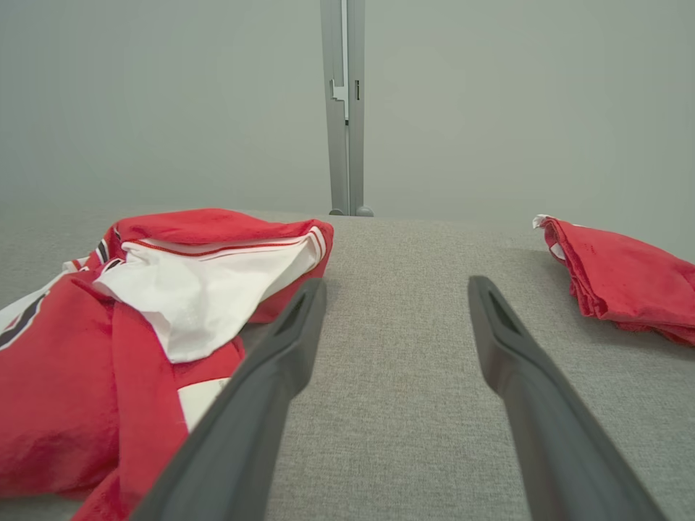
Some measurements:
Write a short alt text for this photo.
A robot gripper reaches over a grey surface with red fabric lying on both sides.

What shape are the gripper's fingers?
They are long and narrow, with rounded tips.

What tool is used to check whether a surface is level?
A spirit level.

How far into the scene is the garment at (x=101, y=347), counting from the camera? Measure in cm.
19.0 cm

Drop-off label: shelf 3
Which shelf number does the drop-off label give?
The label gives shelf 3.

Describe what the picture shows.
Two dark gripper fingers point across a grey textured surface, with a crumpled red and white cloth item on the left, a neatly folded red one on the right, and a pale wall or panel behind.

